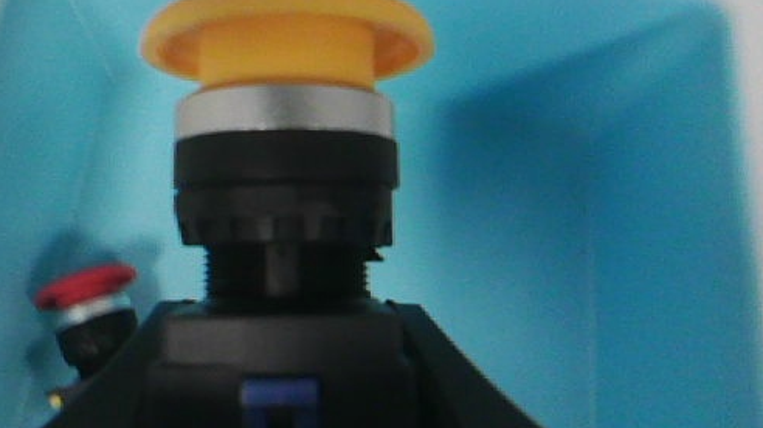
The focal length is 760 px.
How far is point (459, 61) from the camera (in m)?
0.318
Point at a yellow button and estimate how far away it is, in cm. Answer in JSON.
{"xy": [265, 30], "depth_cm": 10.0}
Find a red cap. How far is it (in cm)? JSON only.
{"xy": [100, 281], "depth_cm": 27.7}
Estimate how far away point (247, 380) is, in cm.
8.6
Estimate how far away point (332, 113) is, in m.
0.098
